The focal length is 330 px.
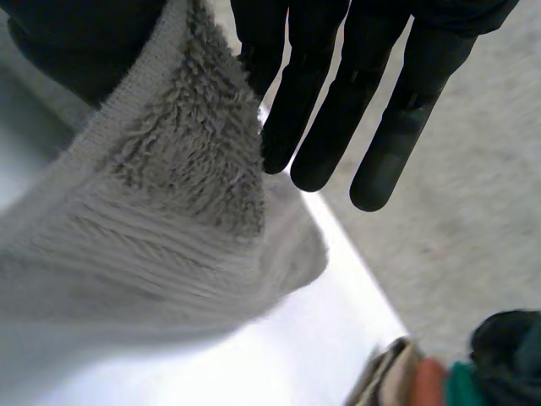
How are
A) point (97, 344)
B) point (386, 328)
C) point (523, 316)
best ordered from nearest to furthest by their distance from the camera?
point (97, 344) → point (523, 316) → point (386, 328)

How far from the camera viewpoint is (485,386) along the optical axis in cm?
24.8

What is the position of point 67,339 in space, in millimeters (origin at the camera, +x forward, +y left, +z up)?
(145, 88, -61)

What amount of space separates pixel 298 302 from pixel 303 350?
50mm

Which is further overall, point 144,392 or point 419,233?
point 419,233

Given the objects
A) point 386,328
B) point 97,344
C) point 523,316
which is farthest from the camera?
point 386,328

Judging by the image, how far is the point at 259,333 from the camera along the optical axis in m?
0.251

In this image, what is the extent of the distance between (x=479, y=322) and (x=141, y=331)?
0.589 metres

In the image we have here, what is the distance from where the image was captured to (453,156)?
1.799 ft

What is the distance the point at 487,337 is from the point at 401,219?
1.087 ft

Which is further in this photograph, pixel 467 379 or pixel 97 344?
pixel 467 379

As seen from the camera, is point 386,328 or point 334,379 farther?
point 386,328

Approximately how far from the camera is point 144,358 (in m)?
0.168

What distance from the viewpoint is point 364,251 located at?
2.038ft

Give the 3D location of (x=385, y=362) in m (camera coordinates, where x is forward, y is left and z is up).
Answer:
(0.333, -0.118, -0.163)

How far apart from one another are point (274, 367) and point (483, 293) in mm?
472

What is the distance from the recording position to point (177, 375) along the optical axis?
177mm

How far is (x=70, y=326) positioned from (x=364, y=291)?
1.497 ft

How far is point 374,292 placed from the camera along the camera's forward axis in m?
0.570

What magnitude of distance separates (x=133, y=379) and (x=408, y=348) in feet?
0.957

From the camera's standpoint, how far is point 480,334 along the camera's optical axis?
0.924 feet

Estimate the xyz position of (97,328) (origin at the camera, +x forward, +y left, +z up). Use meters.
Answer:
(0.157, 0.081, -0.061)

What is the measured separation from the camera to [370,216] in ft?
2.006
